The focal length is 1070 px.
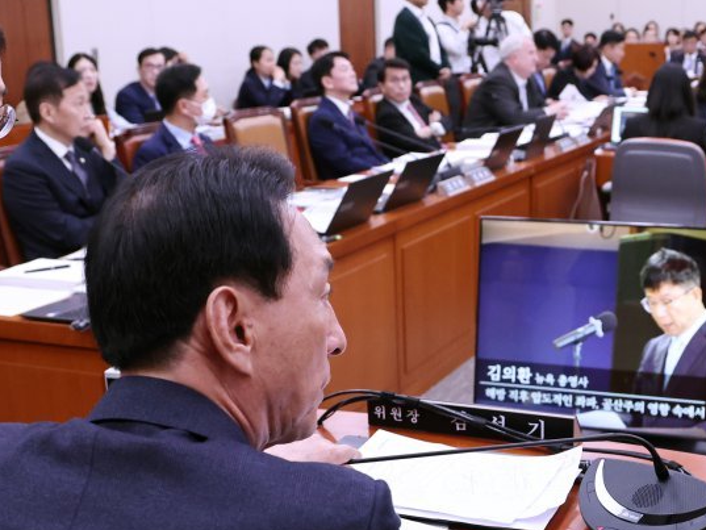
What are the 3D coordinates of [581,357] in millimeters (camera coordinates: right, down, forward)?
(456, 183, 2094)

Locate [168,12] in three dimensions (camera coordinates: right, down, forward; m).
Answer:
(-1.28, -1.79, 7.91)

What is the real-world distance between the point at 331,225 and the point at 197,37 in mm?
5268

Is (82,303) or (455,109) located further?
(455,109)

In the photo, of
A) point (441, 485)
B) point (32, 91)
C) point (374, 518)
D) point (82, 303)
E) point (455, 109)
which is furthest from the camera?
point (455, 109)

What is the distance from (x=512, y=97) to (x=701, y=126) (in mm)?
1852

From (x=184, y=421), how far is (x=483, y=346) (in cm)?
128

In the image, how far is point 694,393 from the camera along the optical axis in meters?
2.02

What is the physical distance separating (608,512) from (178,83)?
347cm

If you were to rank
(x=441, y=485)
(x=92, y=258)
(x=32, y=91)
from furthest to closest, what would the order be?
(x=32, y=91)
(x=441, y=485)
(x=92, y=258)

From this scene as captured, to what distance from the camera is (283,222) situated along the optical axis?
103cm

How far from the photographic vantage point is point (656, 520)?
127 cm

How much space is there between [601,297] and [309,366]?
115cm

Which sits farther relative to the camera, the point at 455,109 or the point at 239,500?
the point at 455,109

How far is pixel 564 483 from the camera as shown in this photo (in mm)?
1413

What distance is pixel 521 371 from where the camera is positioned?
2.14m

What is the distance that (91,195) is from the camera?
394 cm

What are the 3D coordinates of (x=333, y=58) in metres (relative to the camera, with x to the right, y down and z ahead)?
(-0.10, -1.12, 5.94)

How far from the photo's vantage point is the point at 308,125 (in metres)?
5.59

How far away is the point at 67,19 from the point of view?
23.1 ft

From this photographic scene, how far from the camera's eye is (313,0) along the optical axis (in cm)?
969

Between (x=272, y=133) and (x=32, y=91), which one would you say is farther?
(x=272, y=133)

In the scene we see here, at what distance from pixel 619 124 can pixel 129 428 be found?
5.82 metres
